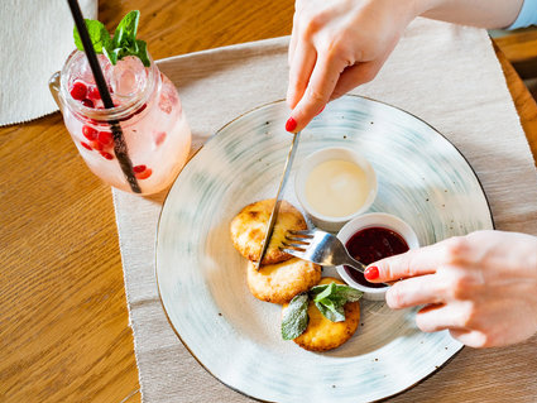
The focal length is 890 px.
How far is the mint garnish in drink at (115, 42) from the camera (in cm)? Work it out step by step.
Opposite edges: (74, 42), (145, 42)
True span ≈ 5.4 cm
Apparent span = 145 − 74 = 71 px
Distance from the camera = focal length × true span / apparent span = 890 × 5.4 / 71 = 67.7 cm
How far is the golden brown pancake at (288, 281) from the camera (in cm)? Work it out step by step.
Opposite edges: (247, 284), (321, 278)
True span ≈ 5.9 cm
Apparent span = √((321 − 247)² + (284 − 278)²) = 74 px
Distance from the camera = focal length × true span / apparent span = 890 × 5.9 / 74 = 71.0 cm
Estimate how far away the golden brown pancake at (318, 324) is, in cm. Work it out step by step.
Opposite edges: (341, 281), (311, 351)
True span ≈ 6.0 cm
Apparent span = √((341 − 311)² + (351 − 281)²) = 76 px
Distance from the camera = focal length × true span / apparent span = 890 × 6.0 / 76 = 70.3 cm
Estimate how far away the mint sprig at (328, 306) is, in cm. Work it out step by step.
Opposite edges: (280, 323), (361, 292)
True span ≈ 6.7 cm
Apparent span = √((361 − 280)² + (323 − 292)²) = 87 px
Distance from the camera = focal length × true span / apparent span = 890 × 6.7 / 87 = 68.5 cm
